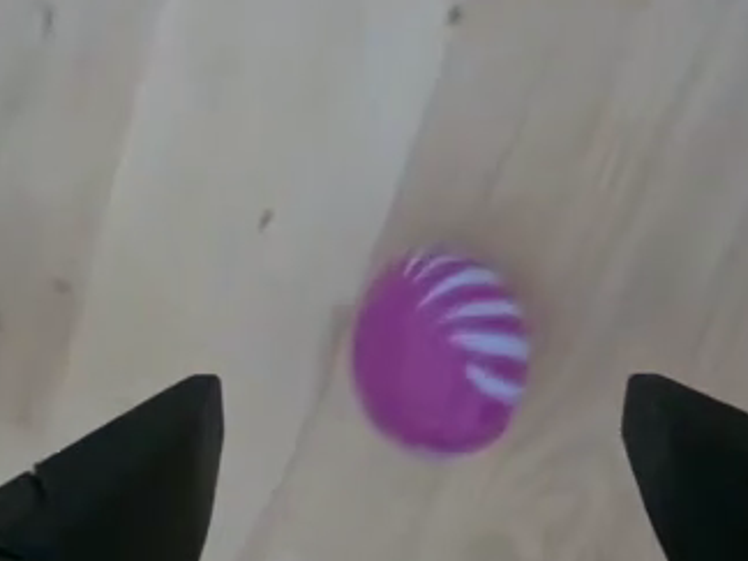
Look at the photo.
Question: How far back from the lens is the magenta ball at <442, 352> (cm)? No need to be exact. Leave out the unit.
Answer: 19

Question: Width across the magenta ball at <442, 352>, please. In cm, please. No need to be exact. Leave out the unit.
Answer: 5

